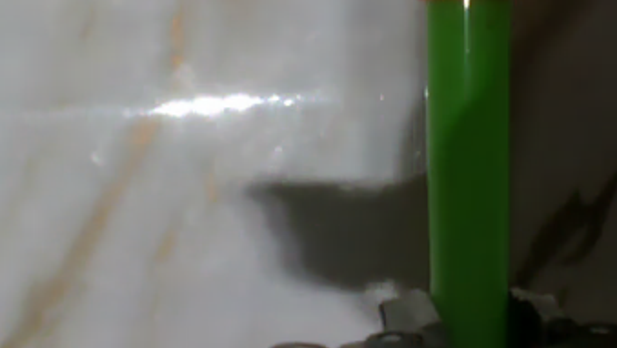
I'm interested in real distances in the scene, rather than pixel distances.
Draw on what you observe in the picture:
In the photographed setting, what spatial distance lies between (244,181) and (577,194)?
0.10 meters

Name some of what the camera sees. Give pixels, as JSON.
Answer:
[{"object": "green shaft", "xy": [468, 166]}]

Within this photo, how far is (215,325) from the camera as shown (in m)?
0.27

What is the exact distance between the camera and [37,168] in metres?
0.26

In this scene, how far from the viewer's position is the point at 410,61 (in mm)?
252

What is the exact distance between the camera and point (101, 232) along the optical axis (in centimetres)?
26.1

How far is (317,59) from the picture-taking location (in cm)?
25.2

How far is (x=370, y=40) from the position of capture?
251 millimetres

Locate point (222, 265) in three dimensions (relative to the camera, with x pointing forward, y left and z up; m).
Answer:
(0.263, 0.027, -0.029)

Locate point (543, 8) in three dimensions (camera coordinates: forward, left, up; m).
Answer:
(0.248, -0.072, 0.050)

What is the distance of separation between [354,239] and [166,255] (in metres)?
0.06

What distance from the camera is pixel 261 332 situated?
26.7cm

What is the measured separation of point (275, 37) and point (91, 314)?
105 mm

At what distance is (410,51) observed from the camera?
0.25m
